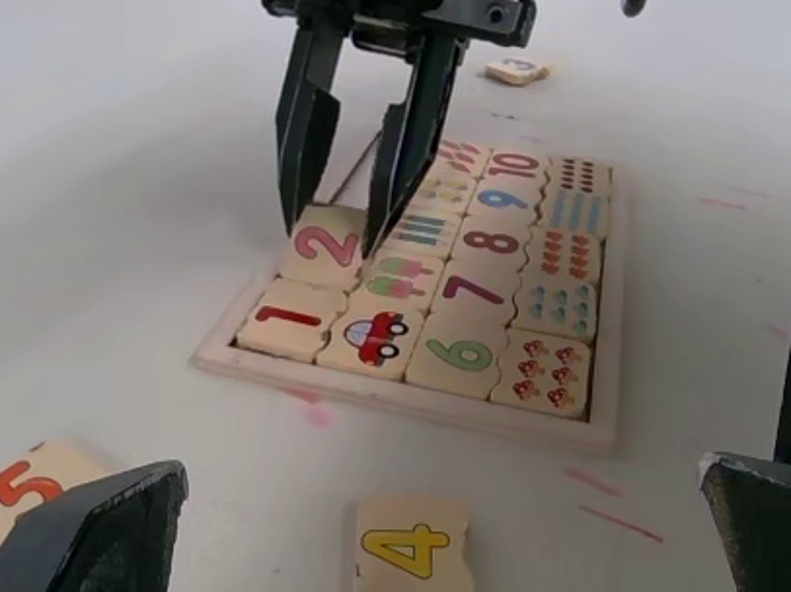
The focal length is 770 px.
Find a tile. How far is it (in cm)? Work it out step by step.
Location: (410, 571)
Edges: (353, 561), (464, 561)
Size in pixels = 464 - 353 = 111 px
Physical size ≈ 2.7 cm
Depth = focal length · physical size / size in pixels = 770 · 2.7 / 111 = 18.7 cm
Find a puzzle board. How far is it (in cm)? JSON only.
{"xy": [480, 322], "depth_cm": 26.2}
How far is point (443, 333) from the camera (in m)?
0.257
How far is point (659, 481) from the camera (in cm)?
21.7
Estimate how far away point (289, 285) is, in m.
0.273
